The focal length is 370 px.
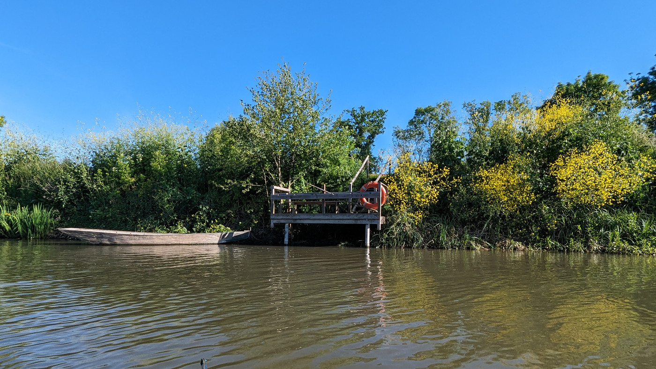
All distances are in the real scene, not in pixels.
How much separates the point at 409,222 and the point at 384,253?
2500mm

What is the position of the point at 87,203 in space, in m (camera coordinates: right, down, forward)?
(-11.98, 0.97, 18.27)

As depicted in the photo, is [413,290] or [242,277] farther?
[242,277]

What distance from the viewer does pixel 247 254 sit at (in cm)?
1034

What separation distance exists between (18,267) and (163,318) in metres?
5.89

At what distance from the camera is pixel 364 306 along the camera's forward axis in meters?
4.49

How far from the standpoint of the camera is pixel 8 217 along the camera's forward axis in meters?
16.8

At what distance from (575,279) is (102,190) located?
19.3 meters

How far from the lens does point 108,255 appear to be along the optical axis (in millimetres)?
9727

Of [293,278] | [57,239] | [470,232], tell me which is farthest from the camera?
[57,239]

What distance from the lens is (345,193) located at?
13086 mm

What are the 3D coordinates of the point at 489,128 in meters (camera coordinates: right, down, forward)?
(6.41, -2.22, 14.54)

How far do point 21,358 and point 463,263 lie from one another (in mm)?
7804

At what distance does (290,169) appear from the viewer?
1549 centimetres

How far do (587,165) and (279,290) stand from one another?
37.7ft

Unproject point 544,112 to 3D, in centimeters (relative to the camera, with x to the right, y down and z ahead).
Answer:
(847, -281, 1432)

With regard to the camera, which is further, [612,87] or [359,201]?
[612,87]

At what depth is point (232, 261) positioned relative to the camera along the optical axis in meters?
8.73

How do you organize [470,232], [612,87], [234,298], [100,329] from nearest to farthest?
[100,329] → [234,298] → [470,232] → [612,87]

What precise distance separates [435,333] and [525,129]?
1295 cm

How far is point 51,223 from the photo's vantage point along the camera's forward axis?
1733 centimetres

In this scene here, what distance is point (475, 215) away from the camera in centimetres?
1297

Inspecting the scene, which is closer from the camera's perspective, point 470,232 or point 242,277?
point 242,277
